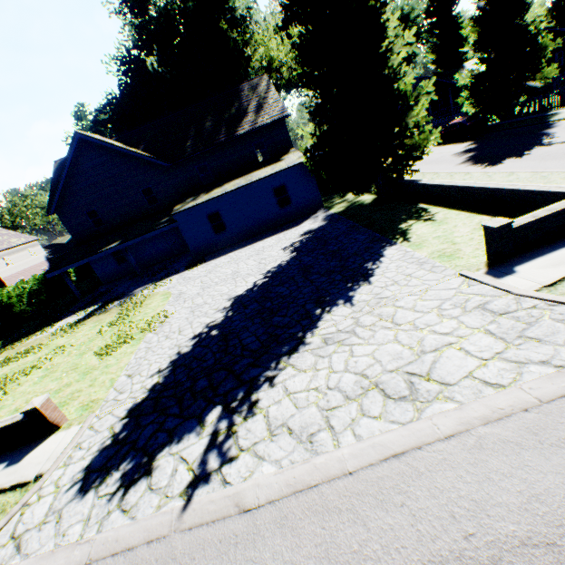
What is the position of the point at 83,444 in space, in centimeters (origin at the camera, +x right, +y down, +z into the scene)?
(-443, 363, 653)

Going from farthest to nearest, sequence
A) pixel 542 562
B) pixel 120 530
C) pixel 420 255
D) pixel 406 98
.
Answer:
pixel 406 98
pixel 420 255
pixel 120 530
pixel 542 562

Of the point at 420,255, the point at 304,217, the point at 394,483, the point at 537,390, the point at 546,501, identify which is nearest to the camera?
the point at 546,501

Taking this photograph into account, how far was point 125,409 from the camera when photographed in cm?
726

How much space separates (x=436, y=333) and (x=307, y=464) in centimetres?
338

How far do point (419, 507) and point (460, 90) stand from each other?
56.5 metres

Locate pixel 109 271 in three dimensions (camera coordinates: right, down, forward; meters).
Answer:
(-15.53, -0.98, 26.12)

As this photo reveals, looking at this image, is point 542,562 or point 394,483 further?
point 394,483

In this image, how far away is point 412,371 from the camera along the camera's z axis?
5.02 m

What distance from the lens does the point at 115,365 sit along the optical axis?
986cm

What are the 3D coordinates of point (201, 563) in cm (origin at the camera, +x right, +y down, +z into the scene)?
(-100, 349, 362)

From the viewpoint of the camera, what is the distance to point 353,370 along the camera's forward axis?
18.1 feet

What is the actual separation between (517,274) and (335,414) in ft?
16.4

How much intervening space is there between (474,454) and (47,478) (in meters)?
7.78

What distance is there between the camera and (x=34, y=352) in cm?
1468

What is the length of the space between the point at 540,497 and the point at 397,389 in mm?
2008

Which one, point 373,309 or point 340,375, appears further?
point 373,309

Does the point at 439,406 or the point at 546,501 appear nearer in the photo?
the point at 546,501

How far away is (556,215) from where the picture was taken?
6.72 metres

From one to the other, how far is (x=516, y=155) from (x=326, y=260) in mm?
12189

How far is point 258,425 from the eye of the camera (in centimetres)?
516

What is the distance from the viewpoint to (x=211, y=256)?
19985mm

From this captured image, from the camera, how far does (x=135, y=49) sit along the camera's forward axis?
1546 inches
